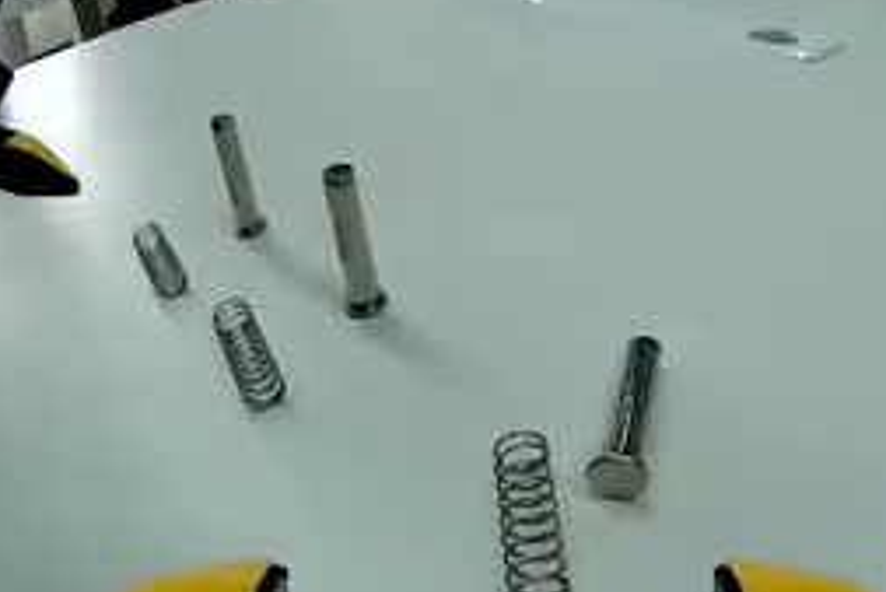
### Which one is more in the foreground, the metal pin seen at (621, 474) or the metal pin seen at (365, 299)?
metal pin seen at (621, 474)

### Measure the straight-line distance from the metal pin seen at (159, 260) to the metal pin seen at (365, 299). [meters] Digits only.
0.104

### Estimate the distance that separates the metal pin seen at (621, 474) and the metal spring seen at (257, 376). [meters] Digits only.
0.124

